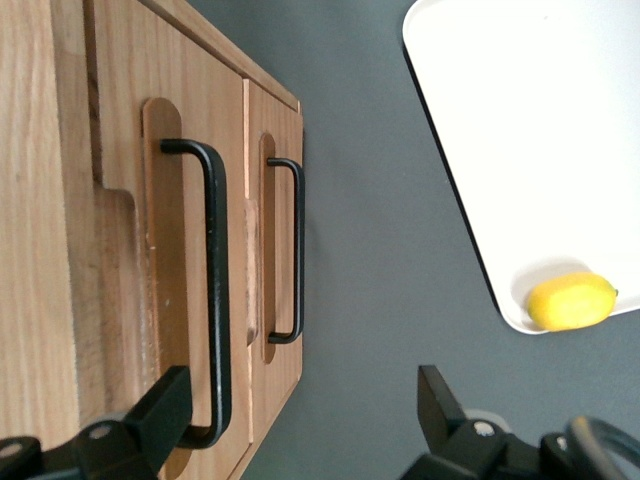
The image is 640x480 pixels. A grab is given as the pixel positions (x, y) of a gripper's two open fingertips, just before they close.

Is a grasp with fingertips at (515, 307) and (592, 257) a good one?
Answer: No

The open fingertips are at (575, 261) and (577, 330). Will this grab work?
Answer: Yes

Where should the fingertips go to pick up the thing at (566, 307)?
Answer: [[526, 321], [605, 273]]

